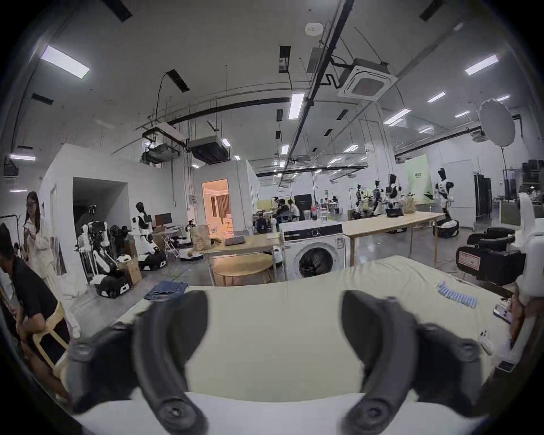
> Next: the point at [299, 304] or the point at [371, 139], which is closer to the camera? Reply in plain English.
Looking at the point at [299, 304] and the point at [371, 139], the camera sits closer to the point at [299, 304].
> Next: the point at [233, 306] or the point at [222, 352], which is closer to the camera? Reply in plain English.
Looking at the point at [233, 306] and the point at [222, 352], the camera sits closer to the point at [222, 352].
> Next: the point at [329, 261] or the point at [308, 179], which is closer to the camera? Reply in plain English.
Looking at the point at [329, 261] and the point at [308, 179], the camera sits closer to the point at [329, 261].
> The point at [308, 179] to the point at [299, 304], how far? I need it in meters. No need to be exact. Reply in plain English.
A string stretched from the point at [308, 179] to the point at [299, 304] would measure 8.1m.
